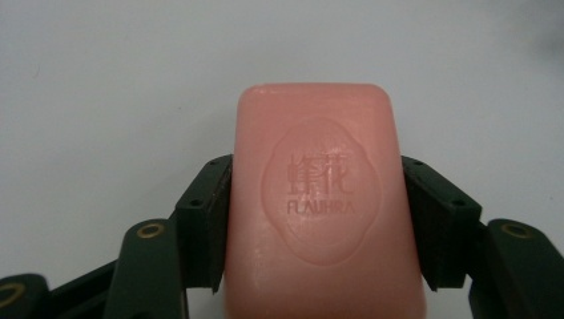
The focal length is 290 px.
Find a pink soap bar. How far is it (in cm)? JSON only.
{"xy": [322, 262], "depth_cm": 6.6}
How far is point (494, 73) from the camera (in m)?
0.149
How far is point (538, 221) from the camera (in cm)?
11.7
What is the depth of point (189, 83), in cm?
14.6
